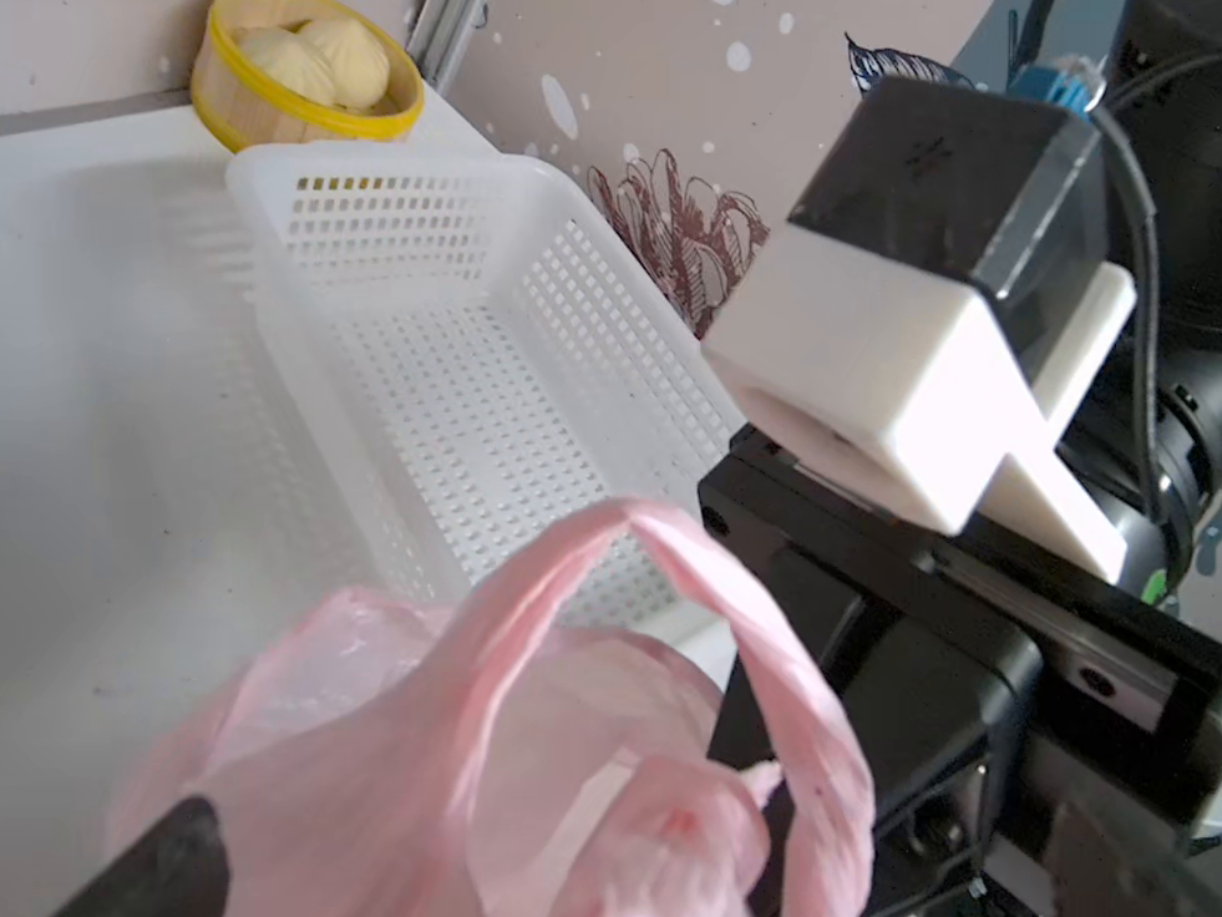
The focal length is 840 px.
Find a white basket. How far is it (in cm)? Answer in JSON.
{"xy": [501, 381], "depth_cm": 60.7}
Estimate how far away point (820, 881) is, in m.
0.119
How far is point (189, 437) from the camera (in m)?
0.455
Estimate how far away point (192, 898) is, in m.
0.089
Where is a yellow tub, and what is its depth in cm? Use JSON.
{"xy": [252, 111], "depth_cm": 59.9}
